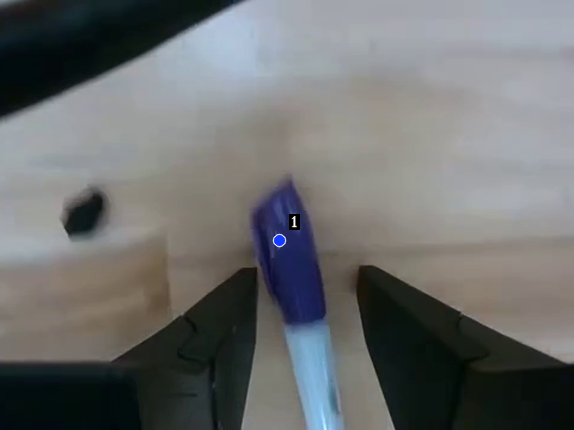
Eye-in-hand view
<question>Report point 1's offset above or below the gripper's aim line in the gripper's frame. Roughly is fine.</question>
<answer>2 centimetres up</answer>
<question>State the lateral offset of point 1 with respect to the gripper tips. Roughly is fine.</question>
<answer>1 centimetre left</answer>
